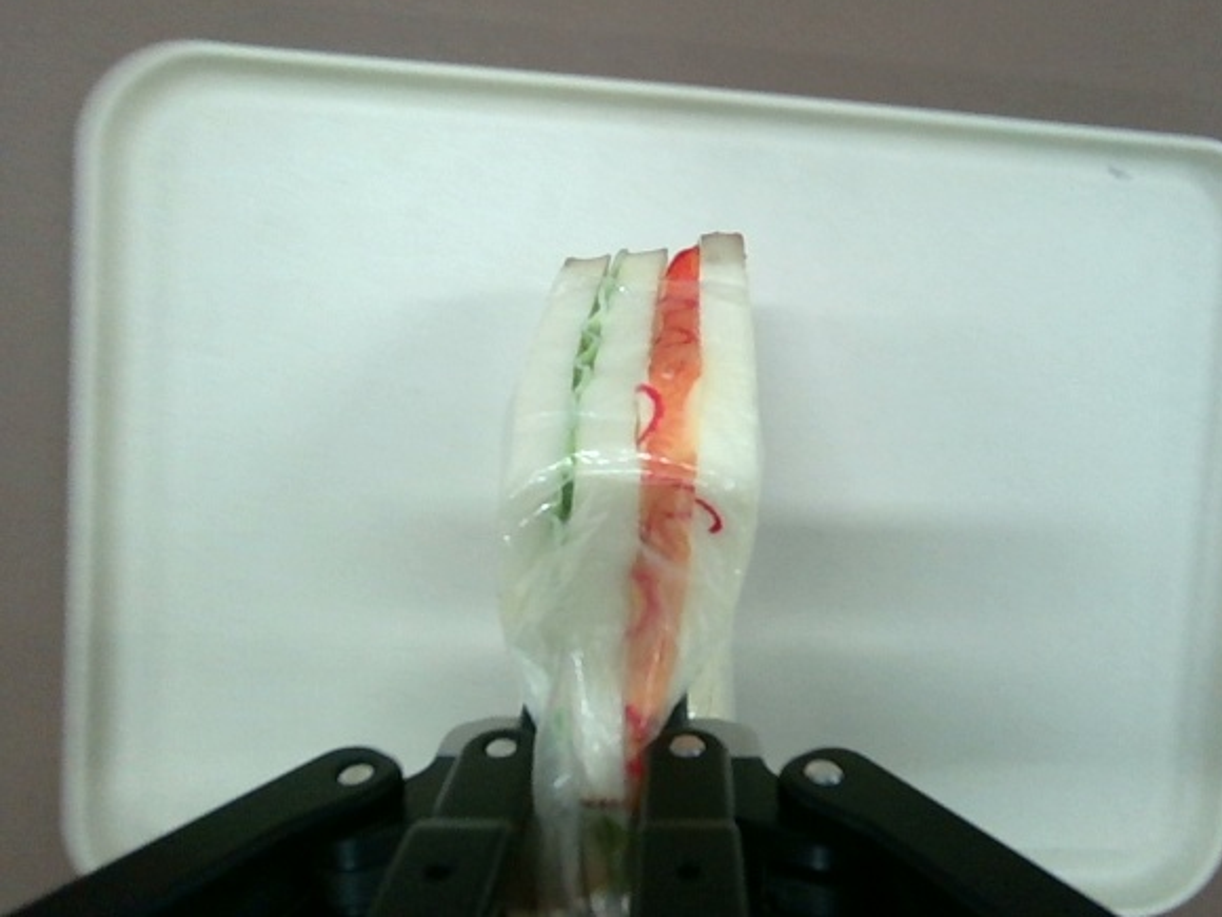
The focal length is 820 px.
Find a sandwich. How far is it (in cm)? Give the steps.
Position in the image: (633, 517)
Endpoints: (501, 564), (743, 580)
Apparent size = √((743 - 501)² + (580 - 564)²) = 243 px
Real size ≈ 3.8 cm
Distance from the camera = focal length × real size / apparent size = 820 × 3.8 / 243 = 12.8 cm
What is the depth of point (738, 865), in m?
0.09
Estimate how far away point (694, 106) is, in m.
0.26
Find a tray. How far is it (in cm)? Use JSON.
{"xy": [1014, 327], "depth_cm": 27.8}
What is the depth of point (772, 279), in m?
0.27
